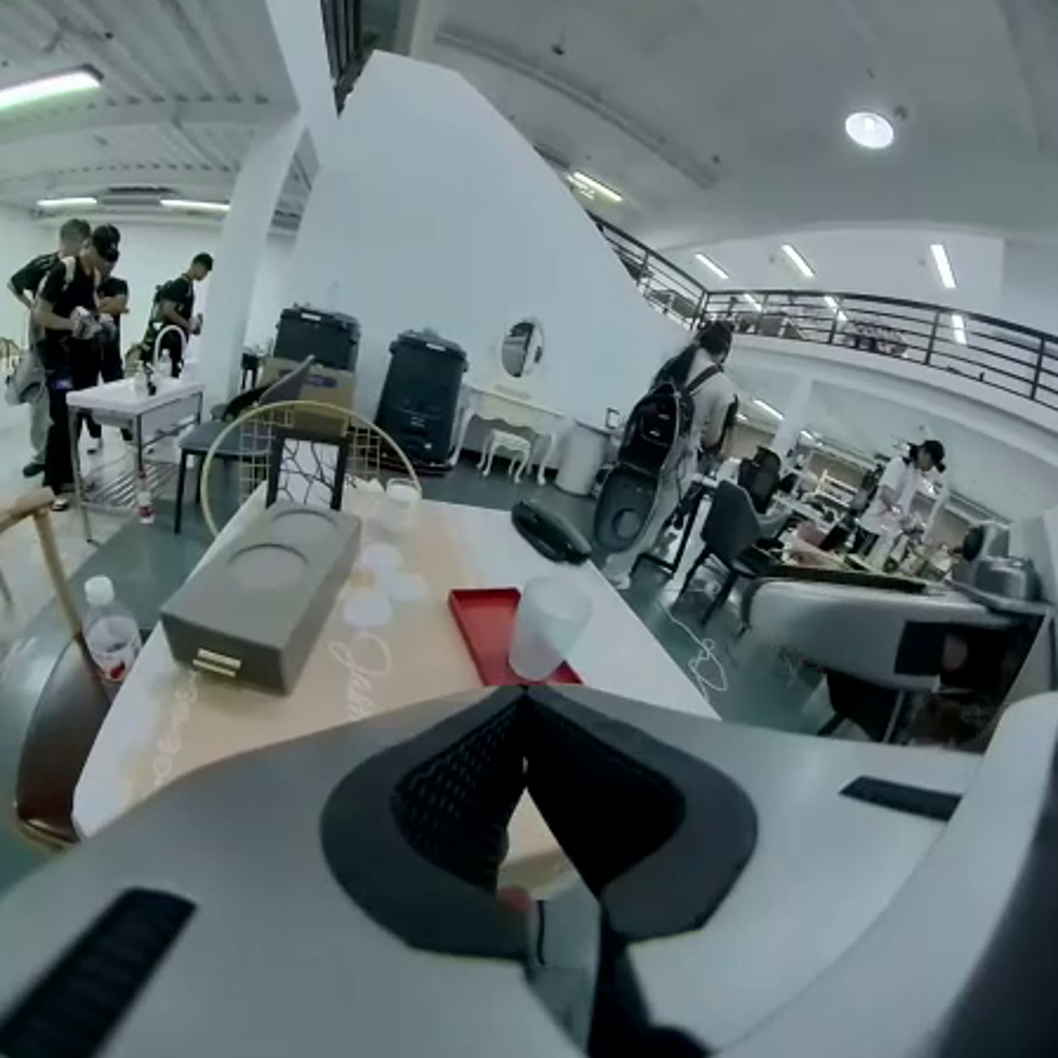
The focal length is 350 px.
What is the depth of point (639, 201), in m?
4.02
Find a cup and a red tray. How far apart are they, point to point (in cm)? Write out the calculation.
Cup: pixel (554, 606), depth ~ 36.9 cm
Red tray: pixel (481, 611), depth ~ 44.9 cm
Offset across the image ~ 9.1 cm
Depth offset = 44.9 - 36.9 = 8.0 cm
Distance = sqrt(offset across the image**2 + depth offset**2) = sqrt(9.1**2 + 8.0**2) = 12.1 cm
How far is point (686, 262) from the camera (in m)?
4.57
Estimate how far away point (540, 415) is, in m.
3.31
